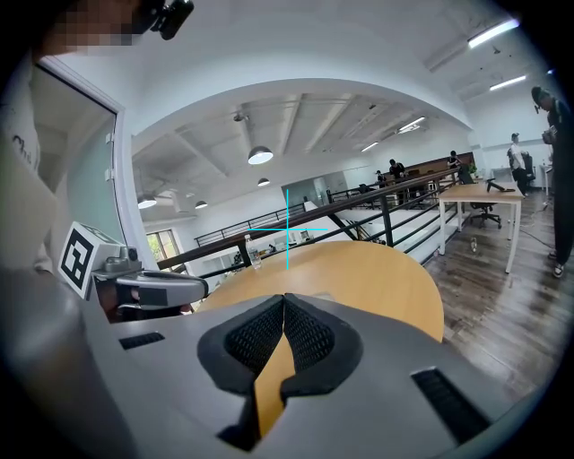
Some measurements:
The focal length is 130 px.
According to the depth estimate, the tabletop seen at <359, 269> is 0.52 m from the camera.
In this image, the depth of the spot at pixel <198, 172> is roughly 4.48 m.
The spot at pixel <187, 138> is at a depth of 2.49 m.
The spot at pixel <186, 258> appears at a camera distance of 0.91 m.
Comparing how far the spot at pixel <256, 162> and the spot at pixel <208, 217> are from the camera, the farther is the spot at pixel <208, 217>.
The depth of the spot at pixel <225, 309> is 0.07 m.
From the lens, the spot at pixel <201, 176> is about 4.80 m away.
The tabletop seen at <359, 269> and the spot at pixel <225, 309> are 0.57 m apart.
